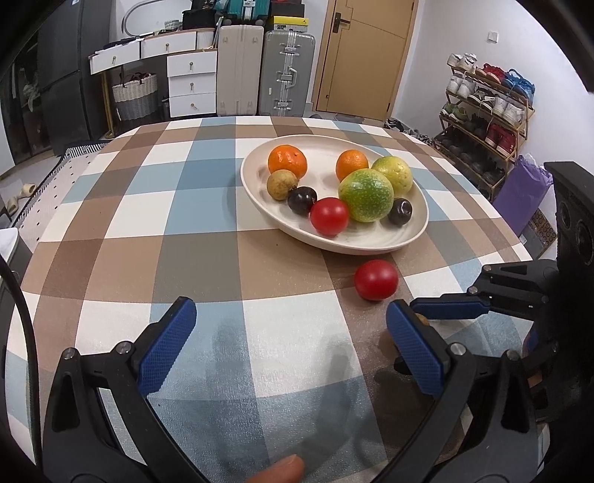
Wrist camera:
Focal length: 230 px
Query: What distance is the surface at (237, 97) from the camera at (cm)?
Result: 151.7 cm
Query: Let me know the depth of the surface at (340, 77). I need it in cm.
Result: 201.6 cm
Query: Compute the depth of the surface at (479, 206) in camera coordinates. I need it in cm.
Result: 34.6 cm
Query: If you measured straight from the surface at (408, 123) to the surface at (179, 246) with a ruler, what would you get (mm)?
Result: 2853 mm
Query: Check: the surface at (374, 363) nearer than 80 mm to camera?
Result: no
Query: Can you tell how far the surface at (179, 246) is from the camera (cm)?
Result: 19.9 cm
